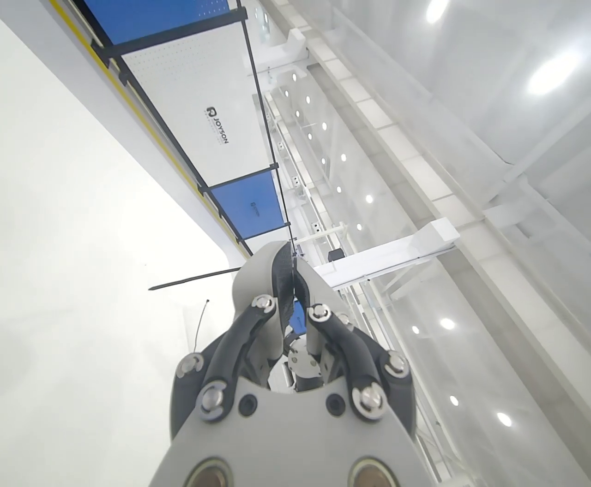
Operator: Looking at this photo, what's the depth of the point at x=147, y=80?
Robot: Approximately 1.30 meters.
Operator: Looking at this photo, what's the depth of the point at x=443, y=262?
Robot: Approximately 3.11 meters.
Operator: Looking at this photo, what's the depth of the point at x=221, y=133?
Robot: Approximately 1.70 meters.
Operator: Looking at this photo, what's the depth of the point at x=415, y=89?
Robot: Approximately 2.92 meters.
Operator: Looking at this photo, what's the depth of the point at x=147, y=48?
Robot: Approximately 1.17 meters.
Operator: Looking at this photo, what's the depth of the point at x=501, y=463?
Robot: Approximately 2.77 meters.
